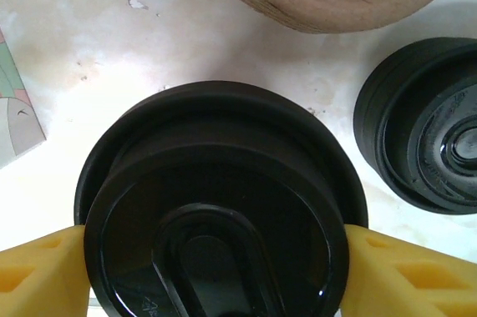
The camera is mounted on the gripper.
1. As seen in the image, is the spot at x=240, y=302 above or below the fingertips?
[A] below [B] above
[A] below
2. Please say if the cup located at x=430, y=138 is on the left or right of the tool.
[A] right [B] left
[A] right
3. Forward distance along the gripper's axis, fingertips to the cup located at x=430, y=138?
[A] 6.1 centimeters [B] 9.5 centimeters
[A] 6.1 centimeters
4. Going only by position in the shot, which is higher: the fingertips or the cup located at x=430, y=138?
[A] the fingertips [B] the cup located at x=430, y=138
[B] the cup located at x=430, y=138
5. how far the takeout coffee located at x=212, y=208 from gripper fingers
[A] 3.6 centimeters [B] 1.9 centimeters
[B] 1.9 centimeters
